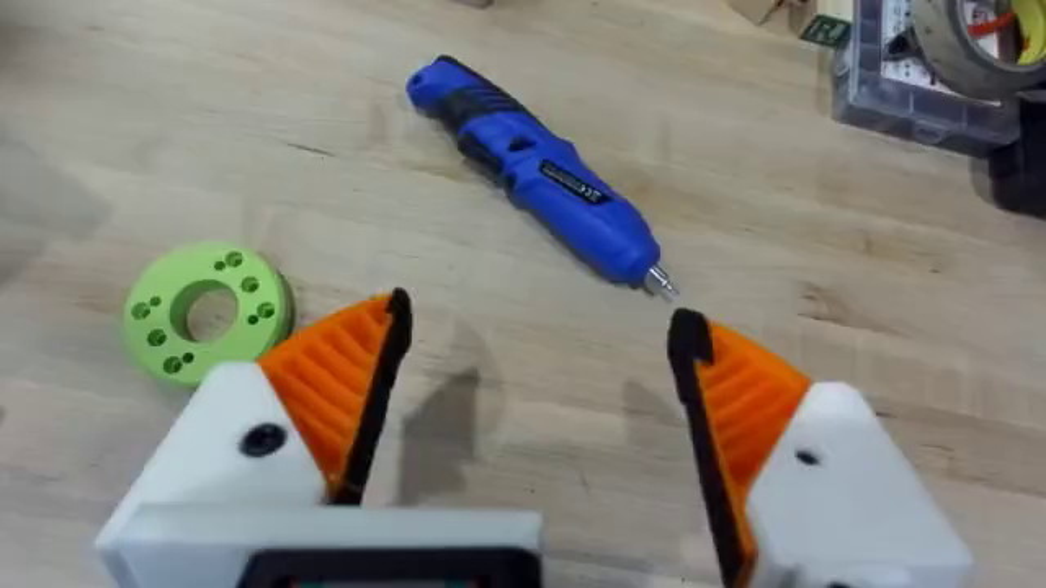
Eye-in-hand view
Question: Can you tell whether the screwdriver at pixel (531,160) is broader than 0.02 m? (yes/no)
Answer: Yes.

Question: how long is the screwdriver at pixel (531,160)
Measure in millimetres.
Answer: 224 mm.

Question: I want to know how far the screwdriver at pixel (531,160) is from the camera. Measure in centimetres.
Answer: 38.0 cm.

